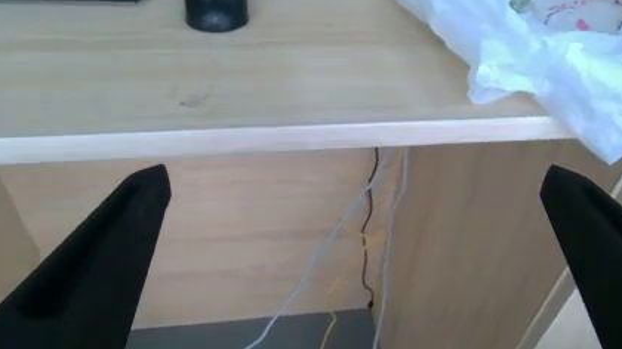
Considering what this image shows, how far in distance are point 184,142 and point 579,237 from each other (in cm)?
22.7

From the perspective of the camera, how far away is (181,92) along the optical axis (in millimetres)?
321

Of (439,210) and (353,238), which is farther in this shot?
(353,238)

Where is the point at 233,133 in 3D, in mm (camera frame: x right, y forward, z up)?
(-46, 292, 23)

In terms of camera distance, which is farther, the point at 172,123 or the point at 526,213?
the point at 526,213

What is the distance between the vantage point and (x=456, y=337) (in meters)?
0.732

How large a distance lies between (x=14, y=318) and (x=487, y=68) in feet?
0.909

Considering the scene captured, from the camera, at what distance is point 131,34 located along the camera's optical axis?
383mm

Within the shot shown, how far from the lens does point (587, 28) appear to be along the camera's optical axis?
405 mm

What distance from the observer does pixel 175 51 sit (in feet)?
1.197

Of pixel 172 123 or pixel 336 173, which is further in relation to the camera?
pixel 336 173

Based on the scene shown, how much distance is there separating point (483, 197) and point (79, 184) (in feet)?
2.244

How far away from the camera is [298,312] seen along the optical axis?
1.218 m

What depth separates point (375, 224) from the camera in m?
1.017

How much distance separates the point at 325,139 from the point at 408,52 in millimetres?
122

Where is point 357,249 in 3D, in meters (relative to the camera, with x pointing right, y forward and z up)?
(0.104, 1.070, -0.166)

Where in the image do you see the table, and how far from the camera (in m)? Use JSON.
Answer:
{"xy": [73, 73], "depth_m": 0.336}

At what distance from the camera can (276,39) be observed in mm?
386
